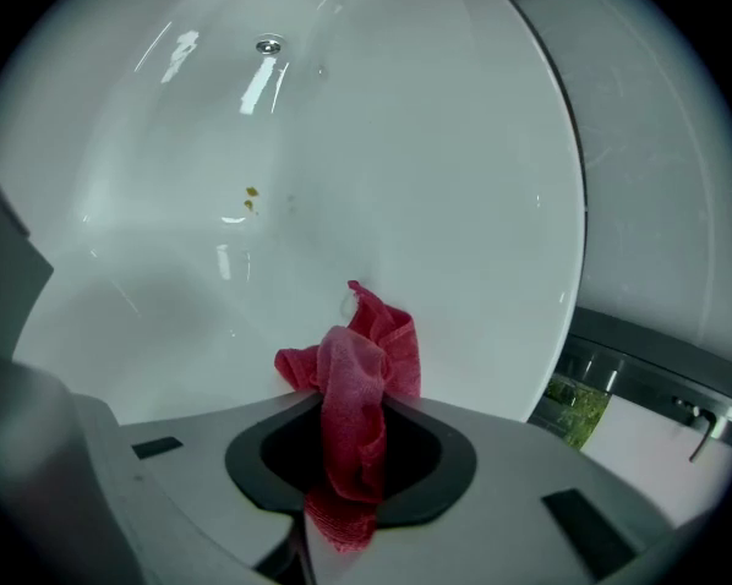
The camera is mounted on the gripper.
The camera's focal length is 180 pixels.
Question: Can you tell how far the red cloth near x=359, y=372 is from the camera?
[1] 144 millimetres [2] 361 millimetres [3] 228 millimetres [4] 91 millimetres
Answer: 4

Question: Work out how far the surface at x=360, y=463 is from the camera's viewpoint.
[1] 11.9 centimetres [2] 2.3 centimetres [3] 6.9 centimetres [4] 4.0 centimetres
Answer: 3

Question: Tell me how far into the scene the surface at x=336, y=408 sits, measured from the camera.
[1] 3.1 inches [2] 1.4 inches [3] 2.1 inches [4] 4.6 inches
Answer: 1

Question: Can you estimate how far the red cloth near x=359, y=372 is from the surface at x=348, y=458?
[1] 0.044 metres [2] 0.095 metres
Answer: 1

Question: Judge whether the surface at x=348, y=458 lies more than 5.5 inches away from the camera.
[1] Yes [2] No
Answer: 2

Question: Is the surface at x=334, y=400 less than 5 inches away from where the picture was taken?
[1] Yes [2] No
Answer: 1

